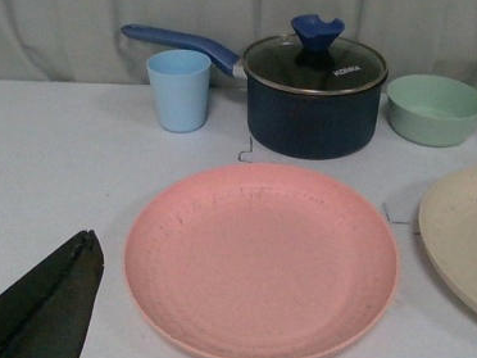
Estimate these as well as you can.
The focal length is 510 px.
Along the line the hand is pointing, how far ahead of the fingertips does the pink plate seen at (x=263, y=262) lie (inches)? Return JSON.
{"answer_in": 9.7}

